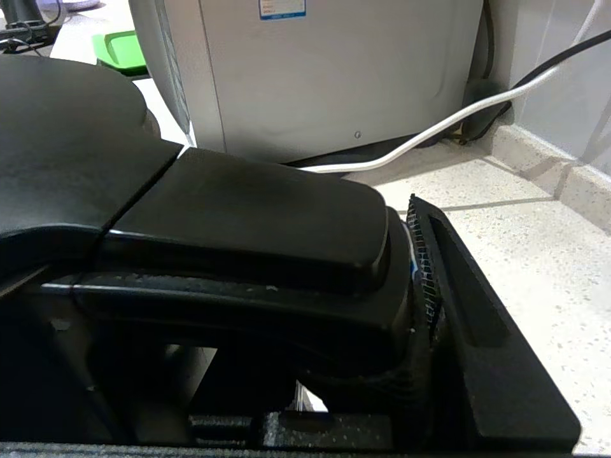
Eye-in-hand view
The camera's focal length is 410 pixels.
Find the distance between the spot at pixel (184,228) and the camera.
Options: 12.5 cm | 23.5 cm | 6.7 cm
6.7 cm

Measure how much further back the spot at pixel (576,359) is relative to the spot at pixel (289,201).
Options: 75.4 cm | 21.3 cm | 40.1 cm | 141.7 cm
21.3 cm

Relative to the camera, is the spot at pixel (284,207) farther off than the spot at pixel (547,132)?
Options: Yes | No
No

